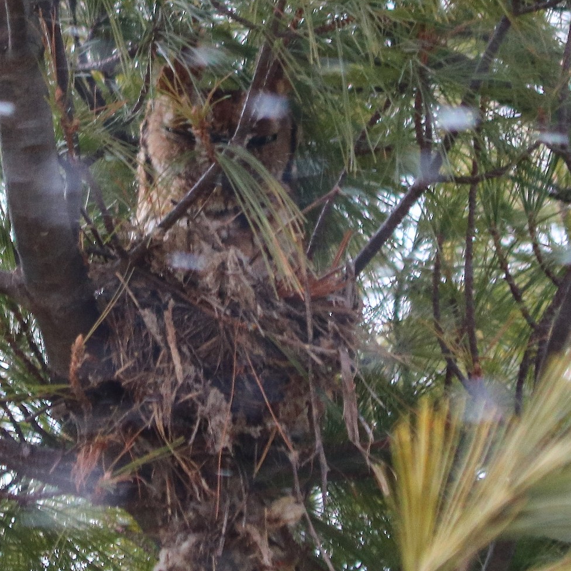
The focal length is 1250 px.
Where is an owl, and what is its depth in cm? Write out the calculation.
Location: (229, 200)
Edge pixels: (182, 64), (254, 274)
Apparent span = sqrt((254 - 182)^2 + (274 - 64)^2) = 222 px
Physical span ≈ 19.2 cm
Distance from the camera = focal length * physical span / apparent span = 1250 * 19.2 / 222 = 108.1 cm
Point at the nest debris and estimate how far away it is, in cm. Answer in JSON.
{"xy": [219, 409], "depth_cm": 95.1}
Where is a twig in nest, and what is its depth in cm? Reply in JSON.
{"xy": [312, 528], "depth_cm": 90.0}
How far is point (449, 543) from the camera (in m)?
0.703
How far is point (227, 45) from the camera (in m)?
1.019
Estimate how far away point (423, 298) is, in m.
1.114
